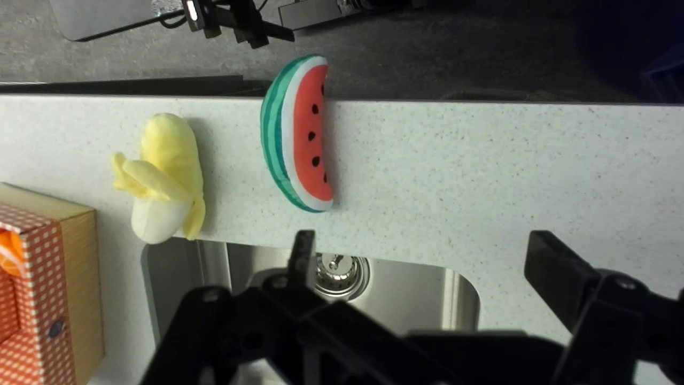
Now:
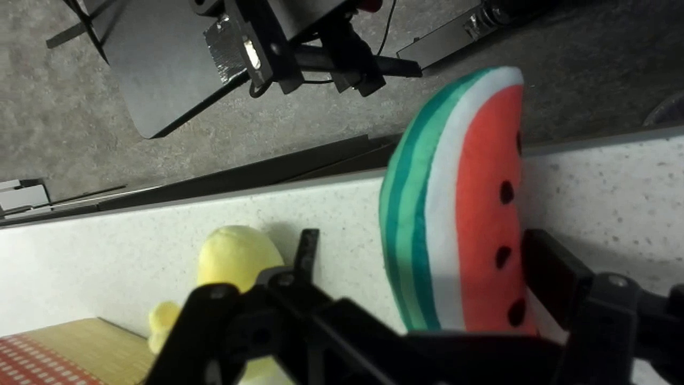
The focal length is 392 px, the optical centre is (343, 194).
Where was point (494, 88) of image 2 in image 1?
[313, 64]
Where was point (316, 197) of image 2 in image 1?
[222, 104]
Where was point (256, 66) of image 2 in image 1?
[194, 18]
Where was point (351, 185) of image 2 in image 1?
[244, 101]
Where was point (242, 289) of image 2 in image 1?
[174, 148]
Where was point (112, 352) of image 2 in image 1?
[33, 201]
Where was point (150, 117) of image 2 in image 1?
[78, 25]
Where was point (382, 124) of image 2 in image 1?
[257, 69]
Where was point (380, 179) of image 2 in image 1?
[261, 100]
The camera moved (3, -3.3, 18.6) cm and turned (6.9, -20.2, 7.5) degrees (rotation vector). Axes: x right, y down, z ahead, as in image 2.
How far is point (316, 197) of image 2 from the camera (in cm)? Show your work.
Same point in image 1: (222, 104)
Lens distortion: small
Corrected for the turn = (222, 104) rotated by (-6.9, 20.2, -7.5) degrees = (358, 163)
Disparity in x = 358 - 316 = 42 px
Pixels from centre = 358 - 343 = 15 px
Depth = (focal length * move right - pixels from centre * move ahead) / disparity = (392 * 3 - 15 * 18.6) / 42 = (1176 - 279) / 42 = 897 / 42 = 21.4 cm
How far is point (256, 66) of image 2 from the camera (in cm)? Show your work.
Same point in image 1: (194, 18)
Lens distortion: small
Corrected for the turn = (194, 18) rotated by (-6.9, 20.2, -7.5) degrees = (325, 92)
Disparity in x = 325 - 256 = 69 px
Pixels from centre = 325 - 343 = -18 px
Depth = (focal length * move right - pixels from centre * move ahead) / disparity = (392 * 3 - (-18) * 18.6) / 69 = (1176 - (-334.8)) / 69 = 1510.8 / 69 = 21.9 cm
